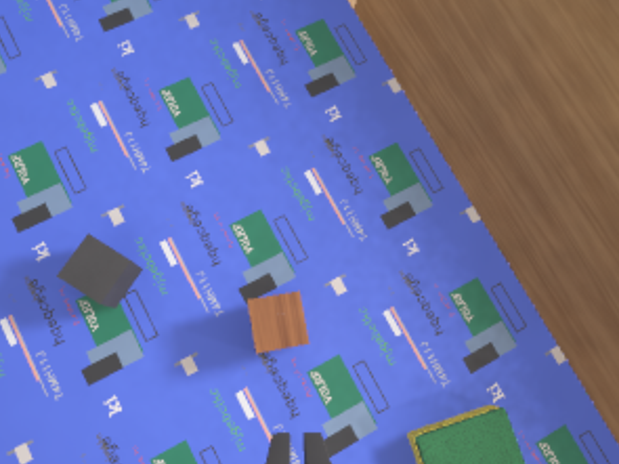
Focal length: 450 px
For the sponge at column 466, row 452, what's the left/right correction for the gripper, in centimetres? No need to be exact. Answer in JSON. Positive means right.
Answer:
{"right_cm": 16}
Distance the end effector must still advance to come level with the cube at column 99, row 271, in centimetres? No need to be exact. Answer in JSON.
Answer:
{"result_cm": 22}
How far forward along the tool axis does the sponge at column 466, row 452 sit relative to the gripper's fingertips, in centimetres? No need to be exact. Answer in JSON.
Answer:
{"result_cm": 19}
